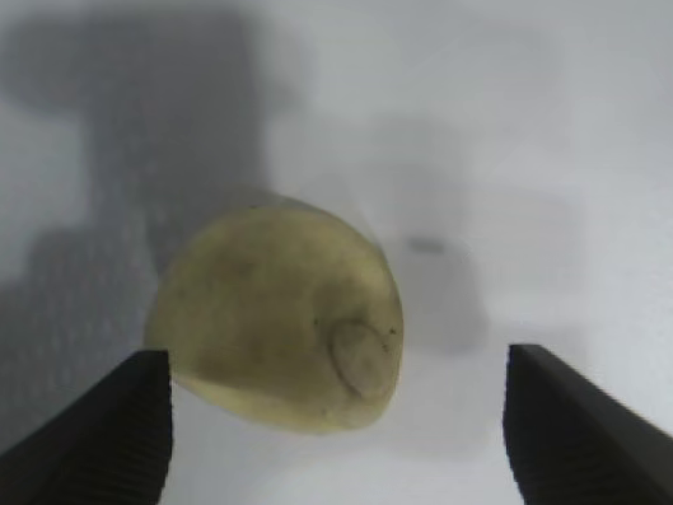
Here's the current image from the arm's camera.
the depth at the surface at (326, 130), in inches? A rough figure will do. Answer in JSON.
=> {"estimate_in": 7}
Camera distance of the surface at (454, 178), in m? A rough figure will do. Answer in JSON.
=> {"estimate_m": 0.18}
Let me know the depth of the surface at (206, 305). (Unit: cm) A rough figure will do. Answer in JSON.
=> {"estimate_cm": 14}
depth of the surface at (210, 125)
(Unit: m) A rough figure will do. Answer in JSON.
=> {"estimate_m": 0.18}
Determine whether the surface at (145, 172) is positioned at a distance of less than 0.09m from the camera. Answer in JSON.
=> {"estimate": false}
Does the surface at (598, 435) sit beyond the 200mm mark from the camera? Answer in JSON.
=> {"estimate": false}
